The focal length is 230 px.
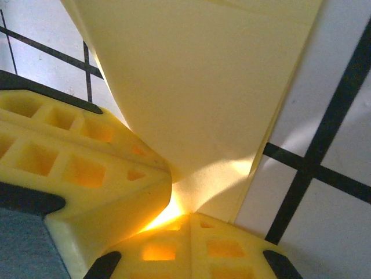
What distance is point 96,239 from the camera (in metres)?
0.06

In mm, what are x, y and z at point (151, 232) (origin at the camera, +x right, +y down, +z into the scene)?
(-11, 29, 75)

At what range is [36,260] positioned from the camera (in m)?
0.06

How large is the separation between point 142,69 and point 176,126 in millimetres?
24

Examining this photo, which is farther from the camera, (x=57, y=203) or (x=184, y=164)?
(x=184, y=164)

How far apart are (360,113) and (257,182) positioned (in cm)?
3.1

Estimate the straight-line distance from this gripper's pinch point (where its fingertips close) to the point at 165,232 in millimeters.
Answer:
21

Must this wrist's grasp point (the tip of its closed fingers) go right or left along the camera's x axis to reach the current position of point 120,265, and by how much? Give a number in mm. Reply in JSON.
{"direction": "left", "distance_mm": 18}

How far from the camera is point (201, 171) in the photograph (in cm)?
8.1

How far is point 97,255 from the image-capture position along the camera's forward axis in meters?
0.06

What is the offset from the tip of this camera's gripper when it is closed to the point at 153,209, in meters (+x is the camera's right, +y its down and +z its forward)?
(-0.013, -0.012, -0.016)

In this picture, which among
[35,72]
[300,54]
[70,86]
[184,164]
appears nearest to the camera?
[300,54]

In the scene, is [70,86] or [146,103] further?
[70,86]

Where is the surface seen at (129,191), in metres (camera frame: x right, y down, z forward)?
(-0.015, 0.014, 0.063)

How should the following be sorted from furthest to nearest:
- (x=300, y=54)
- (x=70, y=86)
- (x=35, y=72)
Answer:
(x=35, y=72)
(x=70, y=86)
(x=300, y=54)

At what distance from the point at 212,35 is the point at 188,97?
0.78 inches

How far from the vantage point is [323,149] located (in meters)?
0.05

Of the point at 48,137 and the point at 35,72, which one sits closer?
the point at 48,137

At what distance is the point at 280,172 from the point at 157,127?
47 mm

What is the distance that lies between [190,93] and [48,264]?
6.1 cm

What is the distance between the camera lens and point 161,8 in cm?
6.9

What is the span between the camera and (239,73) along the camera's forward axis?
0.06 m

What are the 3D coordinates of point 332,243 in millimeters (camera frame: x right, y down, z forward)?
(39, 27, 60)

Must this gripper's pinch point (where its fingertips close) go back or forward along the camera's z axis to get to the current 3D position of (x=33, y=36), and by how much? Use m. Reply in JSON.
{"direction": "forward", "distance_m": 0.039}

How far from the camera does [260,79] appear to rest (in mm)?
58

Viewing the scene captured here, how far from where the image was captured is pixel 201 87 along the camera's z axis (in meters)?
0.07

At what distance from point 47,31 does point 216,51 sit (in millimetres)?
104
